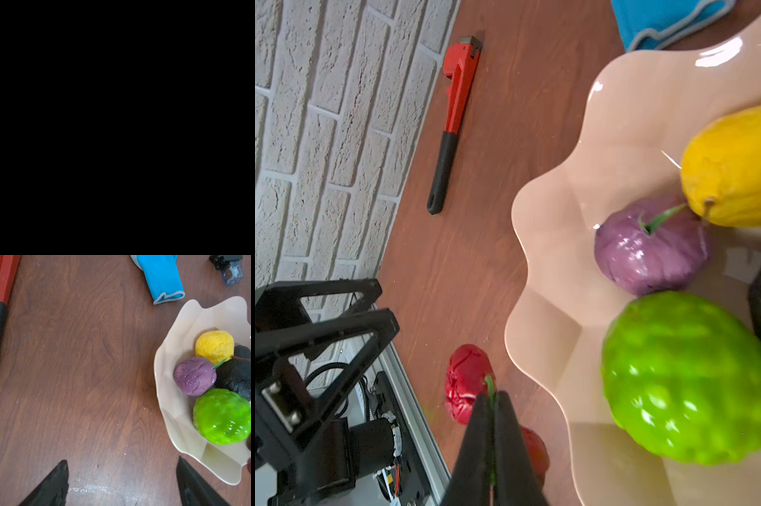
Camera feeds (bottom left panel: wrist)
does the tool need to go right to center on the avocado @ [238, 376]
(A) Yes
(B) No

(A) Yes

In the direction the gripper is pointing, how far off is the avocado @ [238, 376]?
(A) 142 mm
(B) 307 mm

(A) 142 mm

